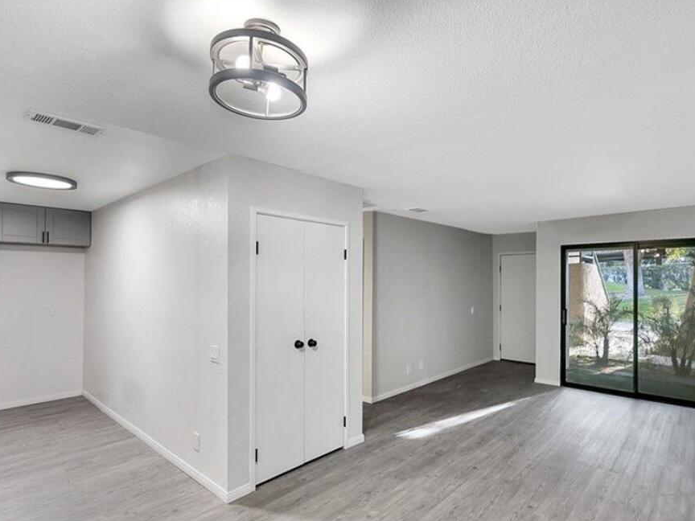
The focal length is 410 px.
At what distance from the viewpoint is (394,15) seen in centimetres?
135

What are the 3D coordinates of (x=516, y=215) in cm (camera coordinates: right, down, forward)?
(222, -60, 528)

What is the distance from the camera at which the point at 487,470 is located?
3190 millimetres

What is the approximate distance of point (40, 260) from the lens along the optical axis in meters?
5.32

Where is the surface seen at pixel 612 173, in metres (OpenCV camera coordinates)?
(2.14, -0.70, 3.19)

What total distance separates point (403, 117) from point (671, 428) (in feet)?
13.9

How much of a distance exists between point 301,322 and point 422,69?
2.20 metres

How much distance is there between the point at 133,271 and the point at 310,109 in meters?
2.98

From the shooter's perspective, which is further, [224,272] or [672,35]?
[224,272]

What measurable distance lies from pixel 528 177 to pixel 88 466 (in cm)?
433

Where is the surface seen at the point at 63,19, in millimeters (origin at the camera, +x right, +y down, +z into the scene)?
(-933, -797, 1428)

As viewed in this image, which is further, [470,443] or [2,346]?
[2,346]

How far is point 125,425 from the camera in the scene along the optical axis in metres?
4.30

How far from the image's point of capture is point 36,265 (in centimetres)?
529

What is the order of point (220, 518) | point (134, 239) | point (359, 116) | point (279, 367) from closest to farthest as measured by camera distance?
1. point (359, 116)
2. point (220, 518)
3. point (279, 367)
4. point (134, 239)

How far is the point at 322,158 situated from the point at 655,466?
3.60 meters

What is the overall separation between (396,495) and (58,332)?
15.7ft

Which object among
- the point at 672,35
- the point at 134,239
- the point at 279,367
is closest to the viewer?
the point at 672,35

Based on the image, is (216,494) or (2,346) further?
(2,346)

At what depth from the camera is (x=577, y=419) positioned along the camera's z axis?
429cm

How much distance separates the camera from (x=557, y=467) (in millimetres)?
3218

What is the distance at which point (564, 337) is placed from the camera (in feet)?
18.3

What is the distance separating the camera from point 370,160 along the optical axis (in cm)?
299
